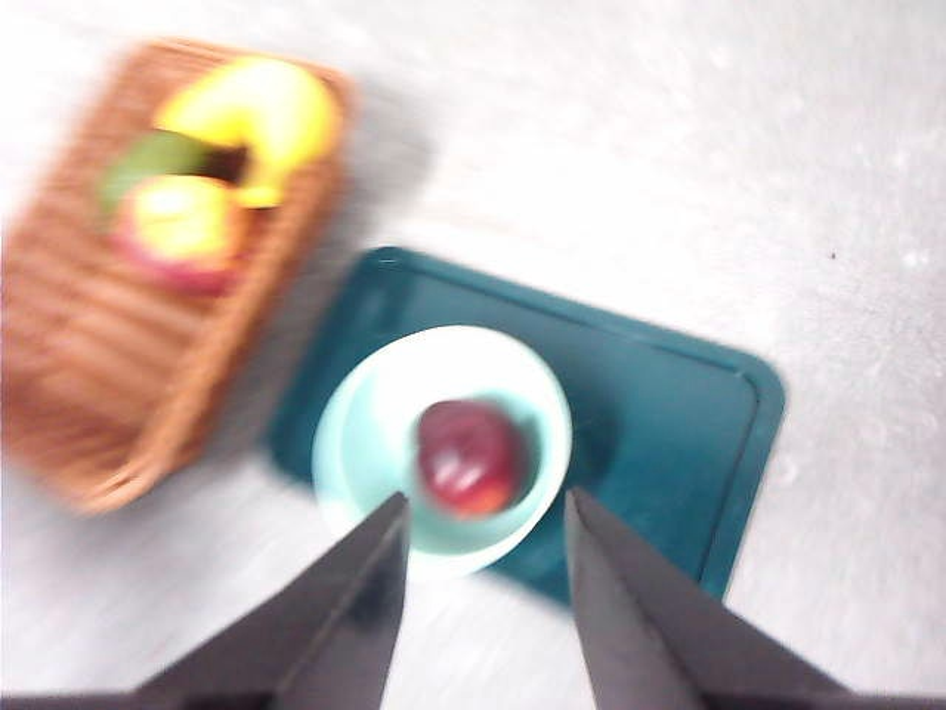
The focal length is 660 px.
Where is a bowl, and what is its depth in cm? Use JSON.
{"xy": [365, 440], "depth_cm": 34.1}
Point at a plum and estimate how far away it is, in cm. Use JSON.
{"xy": [470, 450], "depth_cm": 31.1}
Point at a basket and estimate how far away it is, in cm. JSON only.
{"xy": [120, 363], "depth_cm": 43.5}
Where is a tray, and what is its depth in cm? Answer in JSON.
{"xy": [674, 410], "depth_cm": 35.5}
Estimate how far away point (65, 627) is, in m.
0.389
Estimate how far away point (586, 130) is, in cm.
43.3
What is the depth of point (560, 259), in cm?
40.5
